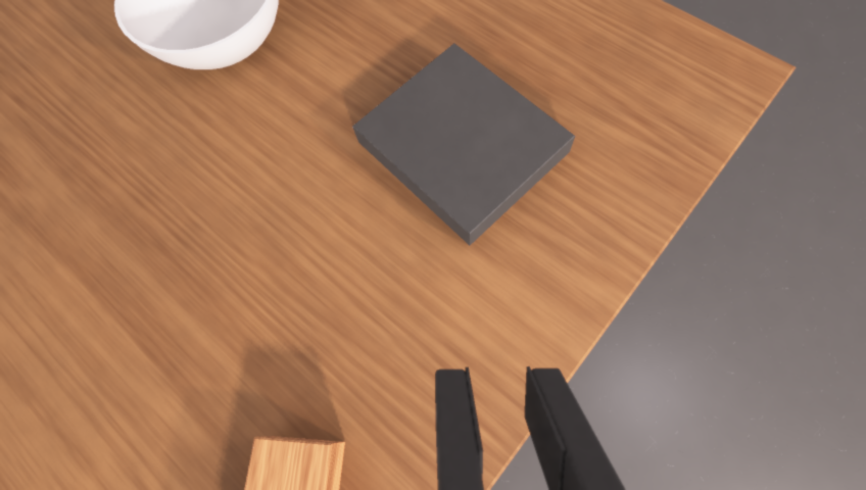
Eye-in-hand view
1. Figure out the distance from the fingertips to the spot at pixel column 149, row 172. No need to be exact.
408 millimetres
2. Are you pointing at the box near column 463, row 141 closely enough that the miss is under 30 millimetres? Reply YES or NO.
NO
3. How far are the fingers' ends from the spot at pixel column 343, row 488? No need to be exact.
250 millimetres
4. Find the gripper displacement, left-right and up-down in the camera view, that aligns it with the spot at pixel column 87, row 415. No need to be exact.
left: 261 millimetres, down: 139 millimetres
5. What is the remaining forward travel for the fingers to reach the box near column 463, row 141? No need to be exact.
280 millimetres
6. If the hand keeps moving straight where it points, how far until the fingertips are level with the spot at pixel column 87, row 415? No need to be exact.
208 millimetres
